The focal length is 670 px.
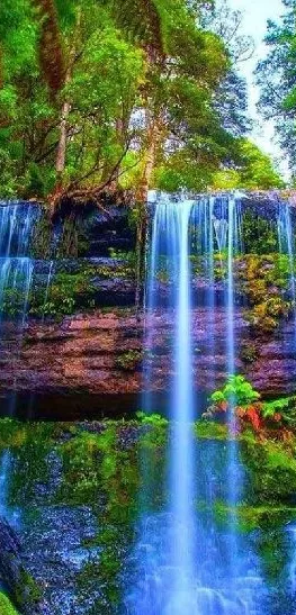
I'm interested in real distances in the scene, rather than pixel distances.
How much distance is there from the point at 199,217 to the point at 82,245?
245 centimetres

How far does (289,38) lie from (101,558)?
16168mm

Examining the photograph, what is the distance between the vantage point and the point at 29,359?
41.0 ft

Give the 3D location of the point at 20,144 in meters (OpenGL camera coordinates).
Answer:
(-2.96, 3.81, -15.59)

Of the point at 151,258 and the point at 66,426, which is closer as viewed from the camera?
the point at 66,426

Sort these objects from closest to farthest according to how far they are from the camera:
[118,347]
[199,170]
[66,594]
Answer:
[66,594], [118,347], [199,170]

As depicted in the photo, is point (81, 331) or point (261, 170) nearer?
point (81, 331)

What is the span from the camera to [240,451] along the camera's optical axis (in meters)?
9.62

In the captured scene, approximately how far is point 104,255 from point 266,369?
13.0ft

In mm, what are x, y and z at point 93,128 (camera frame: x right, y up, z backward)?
(-1253, 4157, -15446)

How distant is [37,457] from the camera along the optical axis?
9192 mm

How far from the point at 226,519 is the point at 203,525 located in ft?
1.13

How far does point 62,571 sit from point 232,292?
259 inches

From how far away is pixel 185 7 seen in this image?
19055mm

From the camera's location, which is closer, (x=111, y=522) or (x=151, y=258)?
(x=111, y=522)

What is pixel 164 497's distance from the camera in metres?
8.94

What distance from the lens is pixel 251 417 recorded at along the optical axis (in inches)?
443

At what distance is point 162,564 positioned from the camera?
8.06 metres

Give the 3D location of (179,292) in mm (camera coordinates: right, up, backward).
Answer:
(607, 284, -12812)

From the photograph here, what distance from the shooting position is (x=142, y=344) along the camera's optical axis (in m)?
12.4

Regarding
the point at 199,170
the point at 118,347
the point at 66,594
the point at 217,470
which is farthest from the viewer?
the point at 199,170

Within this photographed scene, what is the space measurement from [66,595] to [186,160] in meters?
15.6

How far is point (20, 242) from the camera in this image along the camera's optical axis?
13.5m
